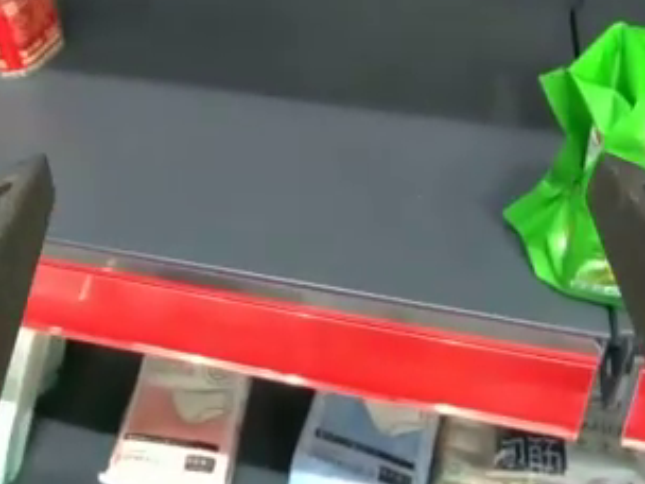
Input: How far is the surface at (126, 338) from where the picture was taken?
Output: 13.2 inches
Input: Range to the surface at (323, 3)?
Output: 18.8 inches
Input: quick check: the surface at (569, 32) or the surface at (452, 294) closer to cam?
Output: The surface at (452, 294)
Input: What's the range from the camera to the surface at (372, 385)?
Output: 12.7 inches
Input: I want to know how far the surface at (198, 39) is from the camera.
Output: 17.4 inches
